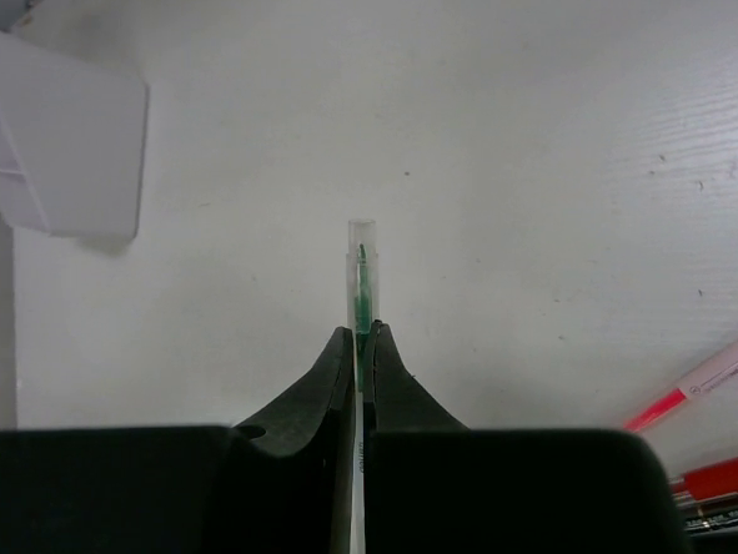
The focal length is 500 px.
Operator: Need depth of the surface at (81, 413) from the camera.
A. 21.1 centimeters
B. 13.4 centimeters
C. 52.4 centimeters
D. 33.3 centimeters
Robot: C
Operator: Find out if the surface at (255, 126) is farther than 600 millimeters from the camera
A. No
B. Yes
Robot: A
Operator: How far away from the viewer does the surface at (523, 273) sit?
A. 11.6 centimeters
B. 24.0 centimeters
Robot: B
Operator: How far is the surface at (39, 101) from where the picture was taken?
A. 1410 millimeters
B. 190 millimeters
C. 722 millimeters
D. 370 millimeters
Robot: D
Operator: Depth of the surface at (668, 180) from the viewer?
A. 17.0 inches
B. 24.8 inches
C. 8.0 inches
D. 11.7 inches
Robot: C
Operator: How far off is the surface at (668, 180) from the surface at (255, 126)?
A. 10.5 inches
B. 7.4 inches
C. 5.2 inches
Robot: A
